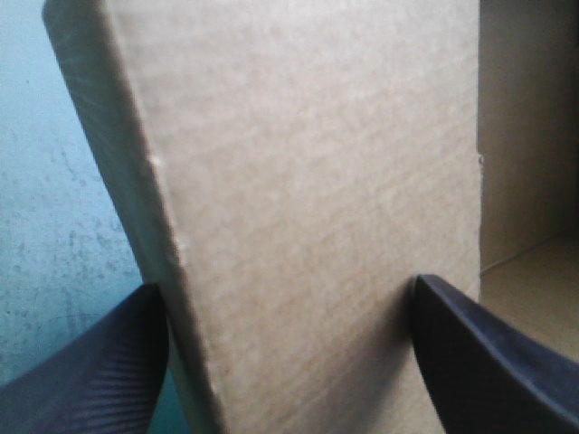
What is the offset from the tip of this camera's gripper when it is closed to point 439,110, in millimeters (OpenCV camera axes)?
(40, -54, 1)

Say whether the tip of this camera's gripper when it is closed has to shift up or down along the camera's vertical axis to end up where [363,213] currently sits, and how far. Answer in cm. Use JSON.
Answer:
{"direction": "up", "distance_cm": 2.7}

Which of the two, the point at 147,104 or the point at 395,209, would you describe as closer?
the point at 147,104

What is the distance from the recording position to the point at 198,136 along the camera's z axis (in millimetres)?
74

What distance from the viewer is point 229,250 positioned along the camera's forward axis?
0.081 m

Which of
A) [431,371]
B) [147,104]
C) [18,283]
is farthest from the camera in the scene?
[18,283]

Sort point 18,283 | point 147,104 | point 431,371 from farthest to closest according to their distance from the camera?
point 18,283 > point 431,371 > point 147,104

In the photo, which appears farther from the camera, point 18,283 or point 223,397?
point 18,283

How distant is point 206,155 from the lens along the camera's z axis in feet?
0.249

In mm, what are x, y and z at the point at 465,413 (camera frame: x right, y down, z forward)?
(36, 44, 92)

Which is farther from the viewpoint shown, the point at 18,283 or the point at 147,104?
the point at 18,283

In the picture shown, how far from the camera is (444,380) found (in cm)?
10.1

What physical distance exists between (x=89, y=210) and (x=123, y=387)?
28.9 centimetres

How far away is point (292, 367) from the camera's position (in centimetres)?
9.6

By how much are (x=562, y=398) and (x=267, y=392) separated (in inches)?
2.07

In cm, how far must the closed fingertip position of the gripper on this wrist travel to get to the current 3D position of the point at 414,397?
4.6

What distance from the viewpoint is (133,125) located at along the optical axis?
0.069m

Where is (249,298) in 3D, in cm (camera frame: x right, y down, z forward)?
(-0.7, 2.0, 8.6)

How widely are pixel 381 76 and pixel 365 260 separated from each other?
4.3 cm

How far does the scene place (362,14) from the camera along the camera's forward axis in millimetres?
97

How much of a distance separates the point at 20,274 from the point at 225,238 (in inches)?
11.28

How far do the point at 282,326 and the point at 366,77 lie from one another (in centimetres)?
5.7

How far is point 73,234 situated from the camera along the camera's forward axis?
1.106 ft

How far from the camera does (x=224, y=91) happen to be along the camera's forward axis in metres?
0.077

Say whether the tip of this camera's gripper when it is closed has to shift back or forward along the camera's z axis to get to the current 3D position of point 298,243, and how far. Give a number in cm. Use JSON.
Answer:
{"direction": "back", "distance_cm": 2.8}

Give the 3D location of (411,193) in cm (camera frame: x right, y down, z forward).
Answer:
(3.3, 0.0, 11.7)
